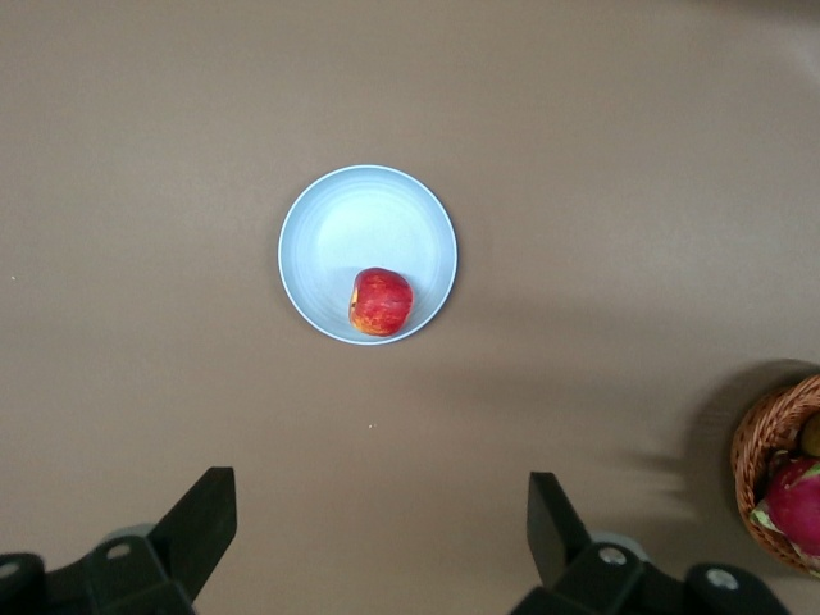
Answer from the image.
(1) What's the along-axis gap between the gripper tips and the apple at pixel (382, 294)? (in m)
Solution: 0.348 meters
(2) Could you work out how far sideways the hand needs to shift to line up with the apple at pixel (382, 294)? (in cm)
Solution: 2.2 centimeters left
